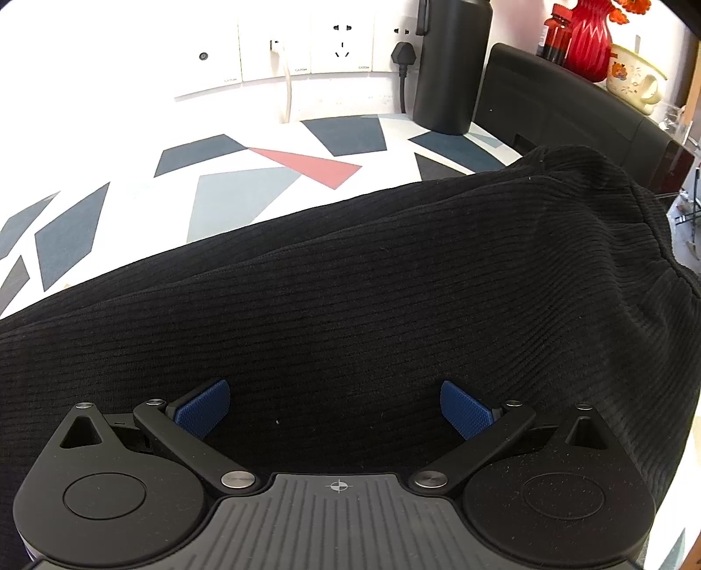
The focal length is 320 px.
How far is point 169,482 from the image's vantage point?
0.051 m

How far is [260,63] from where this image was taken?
31.1 centimetres

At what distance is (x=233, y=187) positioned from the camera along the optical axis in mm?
278

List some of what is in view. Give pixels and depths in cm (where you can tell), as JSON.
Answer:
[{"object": "black cylinder", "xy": [451, 65], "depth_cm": 30.3}, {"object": "red vase", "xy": [587, 39]}, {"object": "mug", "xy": [635, 79]}, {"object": "black box", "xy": [569, 109], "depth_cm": 26.9}]

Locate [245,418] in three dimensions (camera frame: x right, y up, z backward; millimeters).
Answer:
(-35, -45, -121)

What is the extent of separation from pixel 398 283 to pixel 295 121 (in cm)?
32.9

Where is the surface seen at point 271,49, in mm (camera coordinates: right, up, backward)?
(-75, 307, -301)

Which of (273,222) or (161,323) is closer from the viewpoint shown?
(161,323)

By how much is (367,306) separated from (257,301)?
52 mm

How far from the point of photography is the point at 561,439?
6.1 centimetres

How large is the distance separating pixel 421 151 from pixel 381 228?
221mm

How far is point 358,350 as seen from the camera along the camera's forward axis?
14.4cm

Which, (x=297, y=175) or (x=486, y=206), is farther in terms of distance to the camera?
(x=297, y=175)

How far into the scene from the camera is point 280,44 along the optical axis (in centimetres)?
29.5

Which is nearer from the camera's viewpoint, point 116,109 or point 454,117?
point 116,109

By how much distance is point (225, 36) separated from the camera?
0.879ft

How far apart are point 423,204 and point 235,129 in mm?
305

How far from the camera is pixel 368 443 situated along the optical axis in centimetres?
12.0
